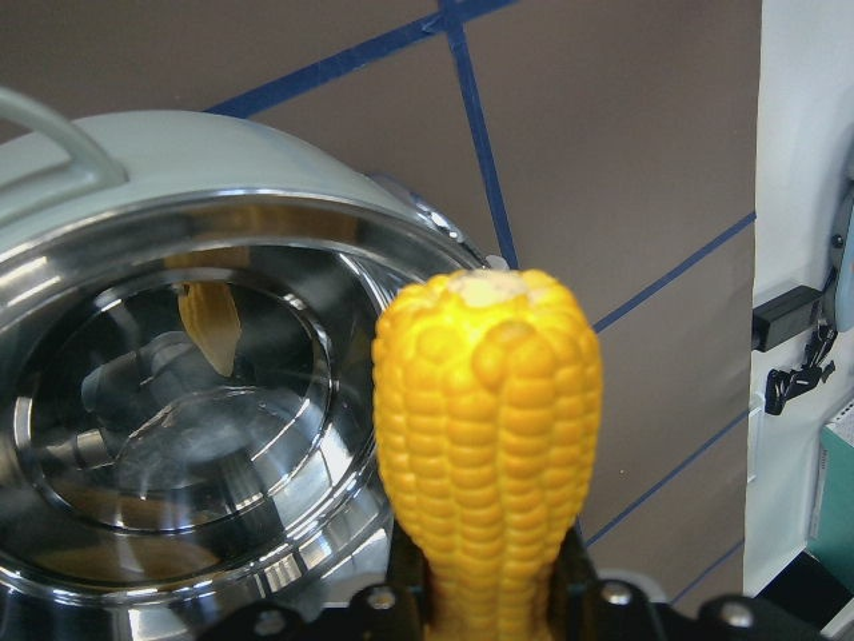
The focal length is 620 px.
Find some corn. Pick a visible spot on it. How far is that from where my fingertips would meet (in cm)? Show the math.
Where the fingertips would meet: pixel (478, 544), depth ≈ 16.0 cm
Corn: pixel (487, 367), depth ≈ 10.6 cm
Forward = object depth - fingertip depth = 10.6 - 16.0 = -5.4 cm
Right of the fingertips ≈ -0.2 cm
Down from the fingertips ≈ -5.0 cm
Total distance = sqrt(forward^2 + right^2 + down^2) = sqrt((-5.4)^2 + (-0.2)^2 + (-5.0)^2) = 7.4 cm
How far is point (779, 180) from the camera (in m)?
0.596
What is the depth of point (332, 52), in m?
0.283
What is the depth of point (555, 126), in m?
0.366
